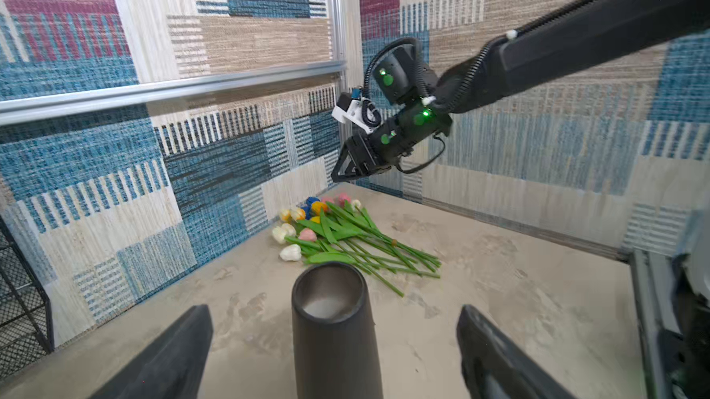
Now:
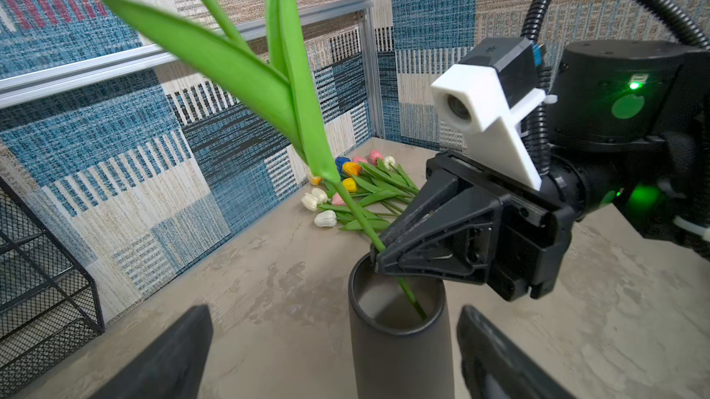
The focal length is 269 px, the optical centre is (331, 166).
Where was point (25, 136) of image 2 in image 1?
[14, 152]
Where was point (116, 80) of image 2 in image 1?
[109, 110]
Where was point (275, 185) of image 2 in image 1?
[246, 220]
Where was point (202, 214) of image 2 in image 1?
[170, 242]
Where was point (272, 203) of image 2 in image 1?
[241, 237]
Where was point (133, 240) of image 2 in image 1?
[97, 262]
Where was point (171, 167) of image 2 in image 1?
[147, 193]
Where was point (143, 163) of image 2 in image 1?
[121, 187]
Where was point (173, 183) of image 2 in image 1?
[147, 208]
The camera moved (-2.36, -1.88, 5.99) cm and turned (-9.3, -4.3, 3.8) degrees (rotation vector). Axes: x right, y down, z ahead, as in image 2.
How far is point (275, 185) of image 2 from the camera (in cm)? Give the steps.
Same point in image 1: (246, 220)
Lens distortion: small
Without the rotation = (246, 220) rotated by (9.3, 4.3, -3.8) degrees = (271, 180)
Disparity in y = 180 - 185 = -5 px, too small to triangulate
Estimated depth ≈ 70.8 cm
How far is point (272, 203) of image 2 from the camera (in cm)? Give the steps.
Same point in image 1: (241, 237)
Lens distortion: small
Without the rotation = (241, 237) rotated by (9.3, 4.3, -3.8) degrees = (268, 196)
Disparity in y = 196 - 203 = -7 px, too small to triangulate
Estimated depth ≈ 71.0 cm
